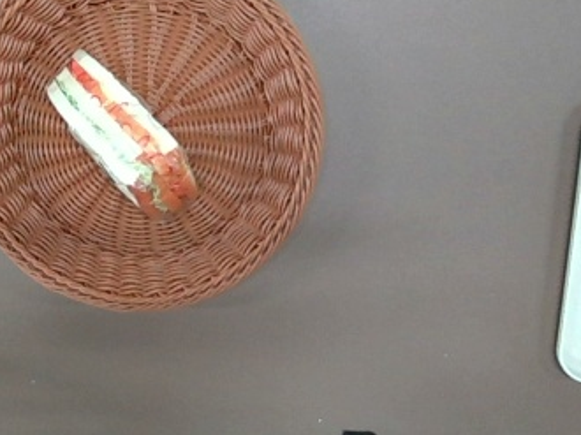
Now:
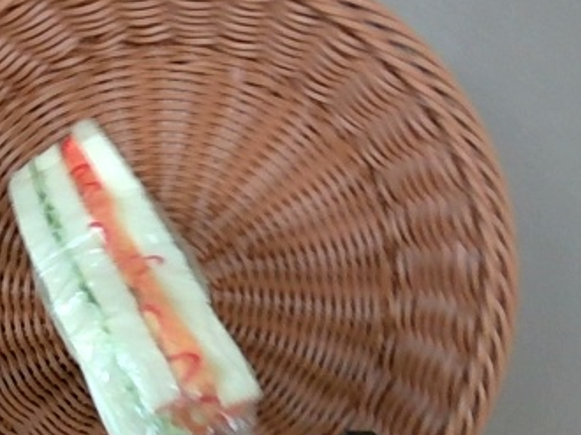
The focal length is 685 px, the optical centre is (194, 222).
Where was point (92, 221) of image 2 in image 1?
[91, 95]
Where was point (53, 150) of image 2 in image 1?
[65, 70]
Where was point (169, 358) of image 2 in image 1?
[136, 140]
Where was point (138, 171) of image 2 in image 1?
[112, 71]
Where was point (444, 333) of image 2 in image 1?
[291, 121]
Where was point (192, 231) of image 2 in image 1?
[148, 97]
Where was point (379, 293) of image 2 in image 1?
[259, 110]
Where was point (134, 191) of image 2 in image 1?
[110, 76]
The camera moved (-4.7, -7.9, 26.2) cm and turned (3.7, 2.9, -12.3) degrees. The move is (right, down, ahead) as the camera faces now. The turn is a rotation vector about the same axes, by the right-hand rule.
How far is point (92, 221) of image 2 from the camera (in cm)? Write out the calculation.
Match in image 1: (91, 95)
Lens distortion: small
Corrected for the turn = (91, 95) rotated by (-3.7, -2.9, 12.3) degrees = (82, 117)
Shift in y = 117 - 221 = -104 px
Pixels from centre = 117 - 222 = -105 px
Depth = (focal length × move down - pixels from centre × move ahead) / shift = (685 × (-7.9) - (-105) × 26.2) / (-104) = (-5411.5 - (-2751)) / (-104) = -2660.5 / (-104) = 25.6 cm
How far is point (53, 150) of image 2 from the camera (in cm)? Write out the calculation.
Match in image 1: (65, 70)
Lens distortion: small
Corrected for the turn = (65, 70) rotated by (-3.7, -2.9, 12.3) degrees = (62, 87)
Shift in y = 87 - 150 = -63 px
Pixels from centre = 87 - 222 = -135 px
Depth = (focal length × move down - pixels from centre × move ahead) / shift = (685 × (-7.9) - (-135) × 26.2) / (-63) = (-5411.5 - (-3537)) / (-63) = -1874.5 / (-63) = 29.8 cm
